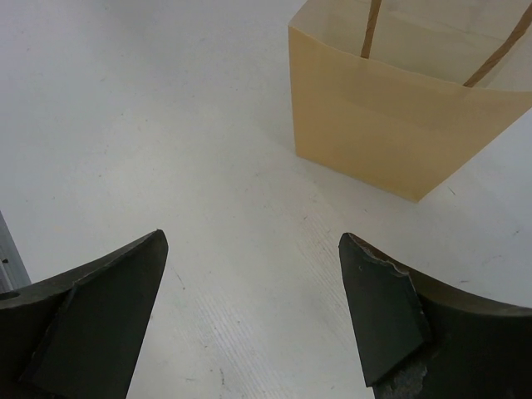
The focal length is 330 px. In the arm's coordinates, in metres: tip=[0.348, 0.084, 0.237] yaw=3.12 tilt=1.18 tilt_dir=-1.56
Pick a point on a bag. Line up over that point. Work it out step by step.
Bag: at (392, 118)
Where the gripper would land: (277, 277)
Gap right in the image ≈ 0.092 m
Gap up in the image ≈ 0.100 m
Image right, in the arm's axes = (cos(yaw), sin(yaw)) = (cos(3.12), sin(3.12)) = (-1.000, 0.022)
Image up, in the arm's axes = (-sin(yaw), cos(yaw)) = (-0.022, -1.000)
Move = gap right × image right + gap up × image up = 0.092 × (-1.000, 0.022) + 0.100 × (-0.022, -1.000) = (-0.094, -0.098) m
New position = tip + move = (0.348, 0.084) + (-0.094, -0.098) = (0.254, -0.014) m
Distance to move = √((-0.094)² + (-0.098)²) = 0.136 m
Lined up to begin with (within 0.02 m)? 0.136 ≥ 0.02, so no
